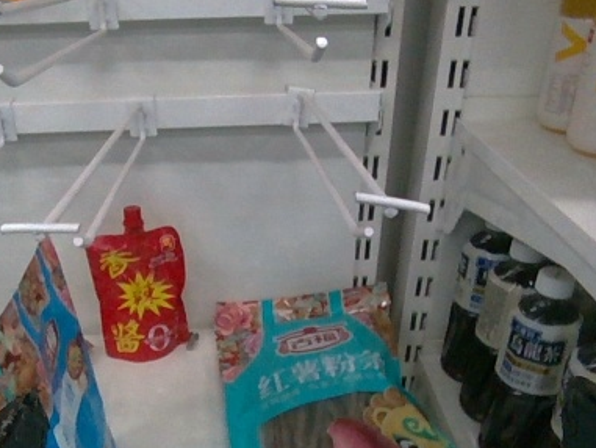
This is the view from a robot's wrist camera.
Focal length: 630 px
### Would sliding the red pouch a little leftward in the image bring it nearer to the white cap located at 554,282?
no

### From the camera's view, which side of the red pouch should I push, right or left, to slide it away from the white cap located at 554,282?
right

